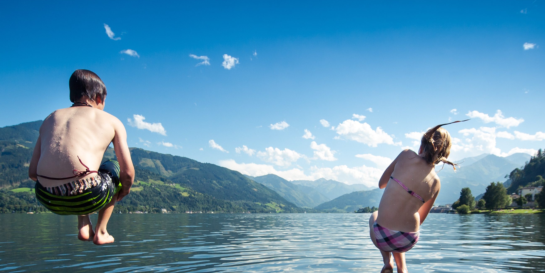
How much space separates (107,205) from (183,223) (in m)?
48.5

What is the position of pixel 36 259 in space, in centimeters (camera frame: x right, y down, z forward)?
(-967, 507, 1403)

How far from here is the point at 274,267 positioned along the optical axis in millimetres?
11152

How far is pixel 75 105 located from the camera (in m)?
4.38

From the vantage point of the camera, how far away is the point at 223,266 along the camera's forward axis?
11612 millimetres

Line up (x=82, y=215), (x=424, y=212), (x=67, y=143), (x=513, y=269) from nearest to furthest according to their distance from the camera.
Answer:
(x=67, y=143), (x=82, y=215), (x=424, y=212), (x=513, y=269)

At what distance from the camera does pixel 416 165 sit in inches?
213

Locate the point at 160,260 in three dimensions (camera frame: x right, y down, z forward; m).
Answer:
(-4.37, 4.86, 13.29)

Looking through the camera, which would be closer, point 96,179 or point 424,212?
point 96,179

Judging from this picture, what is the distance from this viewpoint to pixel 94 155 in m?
4.08

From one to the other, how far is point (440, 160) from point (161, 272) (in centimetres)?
887

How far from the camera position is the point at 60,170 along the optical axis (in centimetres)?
385

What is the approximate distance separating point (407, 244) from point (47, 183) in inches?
204

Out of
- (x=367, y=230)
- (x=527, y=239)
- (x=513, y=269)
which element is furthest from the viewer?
(x=367, y=230)

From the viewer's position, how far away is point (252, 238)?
2327 cm

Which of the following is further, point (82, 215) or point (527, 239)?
point (527, 239)

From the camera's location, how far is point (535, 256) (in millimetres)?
12816

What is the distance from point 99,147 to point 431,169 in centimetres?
472

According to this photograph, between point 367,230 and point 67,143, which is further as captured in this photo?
point 367,230

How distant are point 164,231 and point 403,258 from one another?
1188 inches

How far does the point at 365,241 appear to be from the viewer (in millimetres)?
20724

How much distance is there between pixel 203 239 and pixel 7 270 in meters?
12.9

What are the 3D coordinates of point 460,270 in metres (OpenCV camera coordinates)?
(5.64, 4.04, 10.10)
